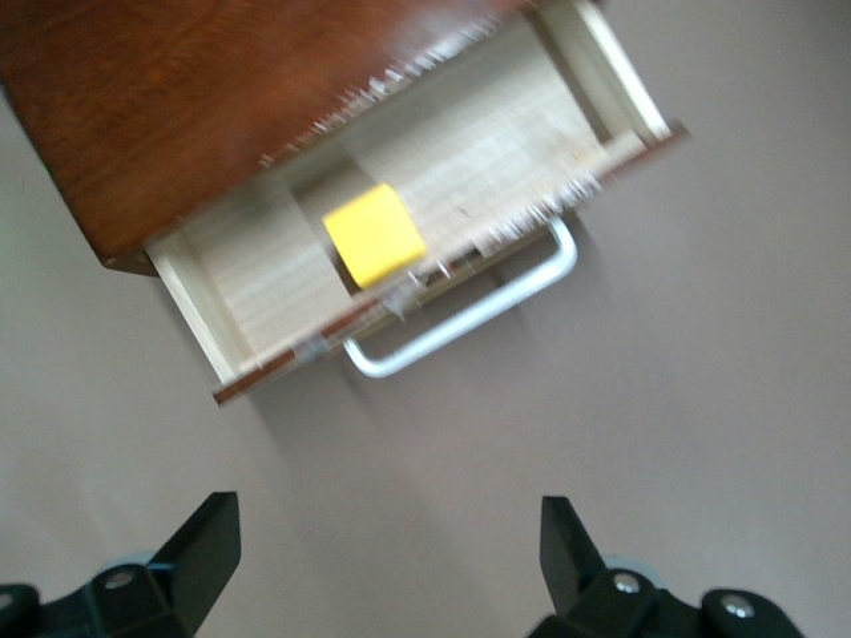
Which side of the yellow block at pixel (374, 233), left or right, should a spoon go if it must sit between the yellow block at pixel (374, 233) and the white handle in the picture?
a. right b. left
-> a
If this photo were mirrored left-to-right, would the white handle then appear to the right of the yellow block at pixel (374, 233)?
a. yes b. no
-> b
